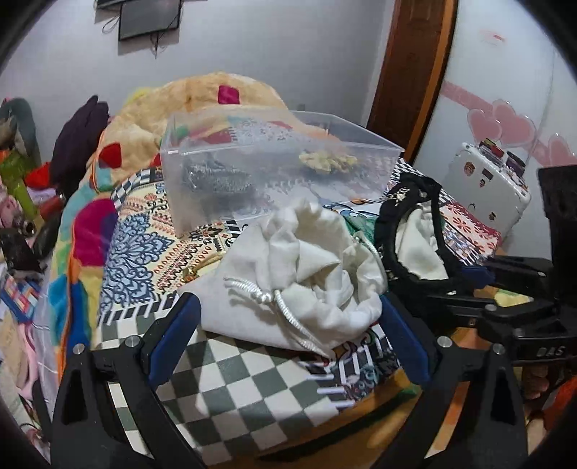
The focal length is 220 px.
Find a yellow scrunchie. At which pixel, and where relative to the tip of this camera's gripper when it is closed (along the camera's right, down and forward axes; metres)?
(328, 161), offset (0.036, -0.102, 0.067)

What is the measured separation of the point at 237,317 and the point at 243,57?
1.73 meters

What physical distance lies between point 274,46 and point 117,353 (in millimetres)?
1867

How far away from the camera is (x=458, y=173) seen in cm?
66.8

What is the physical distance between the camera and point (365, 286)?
11.5cm

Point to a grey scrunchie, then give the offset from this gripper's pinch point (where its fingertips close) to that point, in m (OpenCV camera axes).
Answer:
[216,177], offset (-0.056, -0.077, 0.029)

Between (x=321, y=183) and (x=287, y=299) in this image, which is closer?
(x=287, y=299)

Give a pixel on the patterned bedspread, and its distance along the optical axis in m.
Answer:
(144,245), 0.161 m

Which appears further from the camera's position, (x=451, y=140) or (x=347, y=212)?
(x=451, y=140)

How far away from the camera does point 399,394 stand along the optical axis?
9.2 centimetres

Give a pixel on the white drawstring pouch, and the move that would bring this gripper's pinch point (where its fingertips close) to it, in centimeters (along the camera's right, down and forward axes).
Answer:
(295,267), offset (0.3, -1.8, -2.3)

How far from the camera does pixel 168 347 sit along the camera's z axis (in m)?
0.07

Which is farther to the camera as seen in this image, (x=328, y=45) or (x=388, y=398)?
(x=328, y=45)

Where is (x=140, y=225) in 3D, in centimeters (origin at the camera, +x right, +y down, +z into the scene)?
(-14.3, -0.8, 17.8)

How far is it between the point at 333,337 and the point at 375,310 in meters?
0.03

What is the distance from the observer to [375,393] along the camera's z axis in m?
0.09

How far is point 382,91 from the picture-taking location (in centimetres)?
179.9

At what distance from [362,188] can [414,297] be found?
0.17 meters

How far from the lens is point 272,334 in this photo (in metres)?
0.10

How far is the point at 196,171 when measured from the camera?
14.7 cm

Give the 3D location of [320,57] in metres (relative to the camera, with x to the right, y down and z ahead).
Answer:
(0.260, -1.501, 1.448)

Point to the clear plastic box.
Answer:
[273,173]
